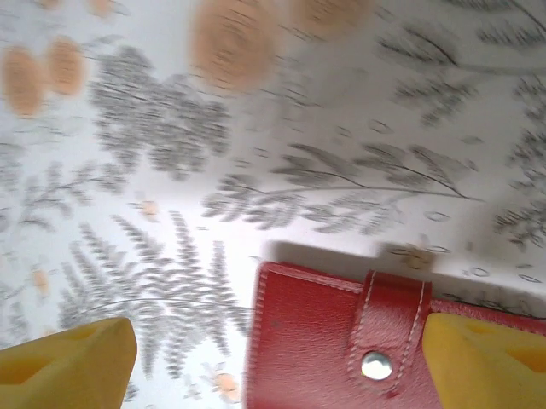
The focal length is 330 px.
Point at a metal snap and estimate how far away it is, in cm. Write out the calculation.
Pixel: (376, 365)
Edges: (362, 359), (390, 373)
Span in pixels = √((390 − 362)² + (373 − 359)²) = 31 px
Actual span ≈ 1.0 cm
Depth = focal length × actual span / span in pixels = 330 × 1.0 / 31 = 10.6 cm
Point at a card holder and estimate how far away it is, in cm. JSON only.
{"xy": [324, 341], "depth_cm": 12.5}
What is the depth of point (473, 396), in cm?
7.3
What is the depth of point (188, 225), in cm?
16.3
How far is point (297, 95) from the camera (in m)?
0.13
